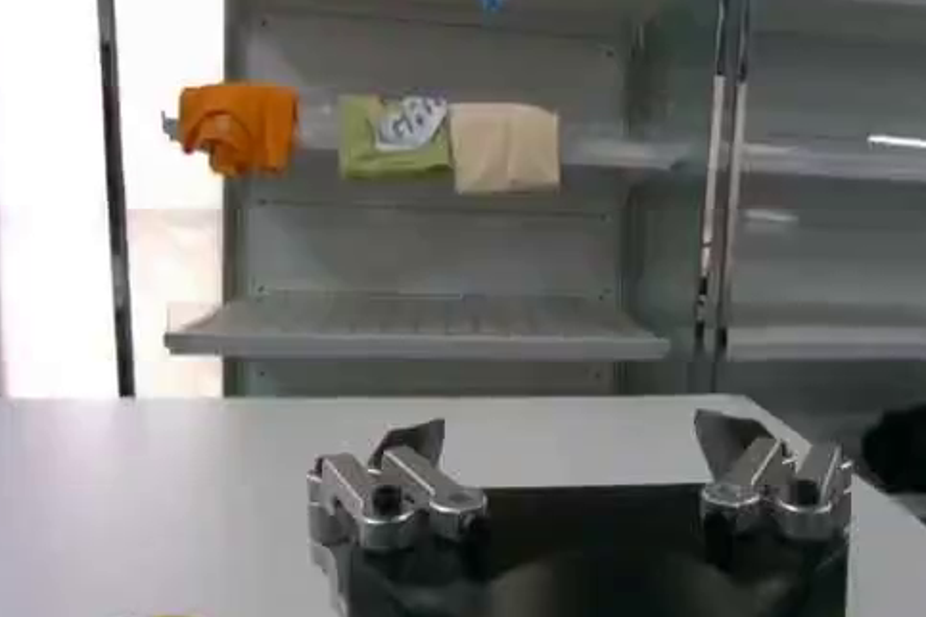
Question: need width of the cloth at (234, 115)
[centimeters]
Answer: ~18.7 cm.

Question: how far away is the cloth at (234, 115) from the camera in this shot
[centimeters]
Answer: ~104.5 cm.

